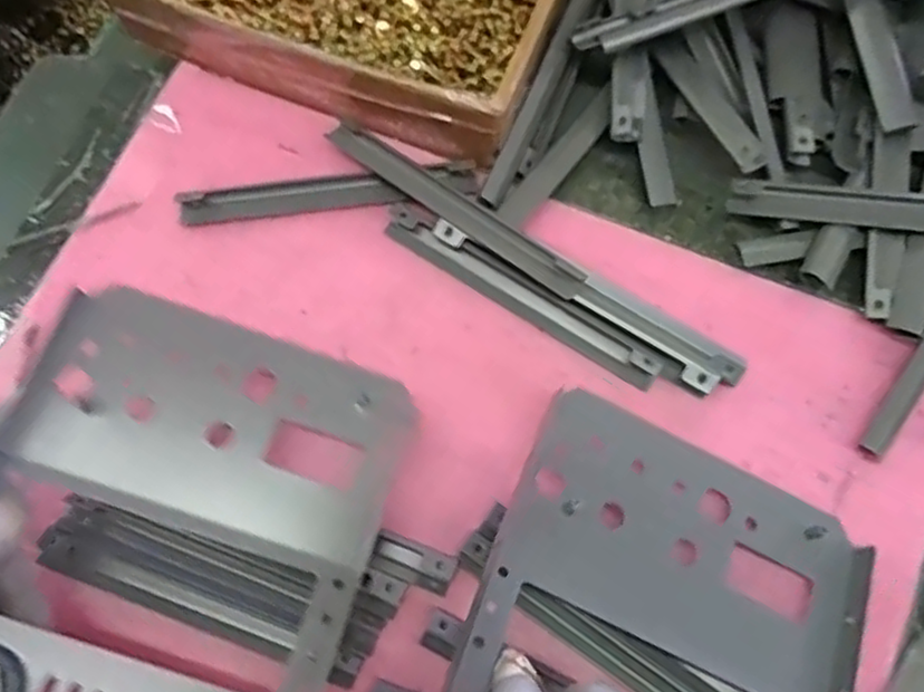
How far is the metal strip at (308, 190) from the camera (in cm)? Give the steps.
Edges: (180, 211), (475, 177)
Real size: about 14.7 cm
Size in the image = sqrt((475 - 180)^2 + (211 - 177)^2) = 297 px
Focal length: about 770 px
Depth = focal length * real size / size in the image = 770 * 14.7 / 297 = 38.1 cm
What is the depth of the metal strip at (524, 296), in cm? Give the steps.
Edges: (391, 211), (657, 375)
Real size: about 14.8 cm
Size in the image = sqrt((657 - 391)^2 + (375 - 211)^2) = 312 px
Depth = focal length * real size / size in the image = 770 * 14.8 / 312 = 36.5 cm
